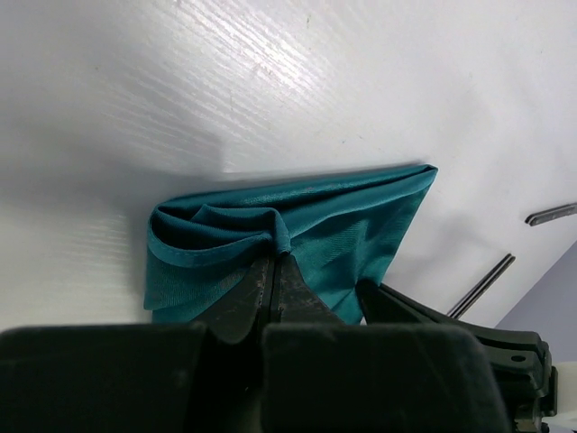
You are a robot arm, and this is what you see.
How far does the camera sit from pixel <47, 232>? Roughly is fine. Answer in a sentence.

Pixel <47, 232> lies at roughly 13 cm from the camera.

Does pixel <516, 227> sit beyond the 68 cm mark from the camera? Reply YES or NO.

NO

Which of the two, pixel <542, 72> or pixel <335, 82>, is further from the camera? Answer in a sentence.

Of the pair pixel <542, 72> and pixel <335, 82>, the one farther out is pixel <542, 72>.

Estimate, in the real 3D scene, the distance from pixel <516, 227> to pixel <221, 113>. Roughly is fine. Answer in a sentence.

The distance from pixel <516, 227> to pixel <221, 113> is 40 cm.

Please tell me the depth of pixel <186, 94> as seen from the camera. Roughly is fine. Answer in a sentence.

Measured from the camera, pixel <186, 94> is 13 cm away.

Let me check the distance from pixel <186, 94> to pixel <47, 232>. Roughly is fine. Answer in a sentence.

Pixel <47, 232> lies at a distance from pixel <186, 94> of about 7 cm.

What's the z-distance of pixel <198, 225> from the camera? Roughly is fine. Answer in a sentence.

The range from the camera to pixel <198, 225> is 15 cm.

